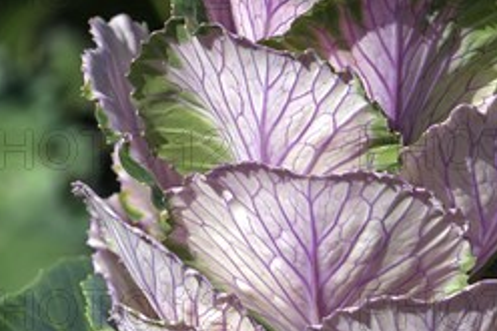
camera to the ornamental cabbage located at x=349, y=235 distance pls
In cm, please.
Roughly 75.8 cm

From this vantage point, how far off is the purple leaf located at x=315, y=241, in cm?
Roughly 76.1 cm

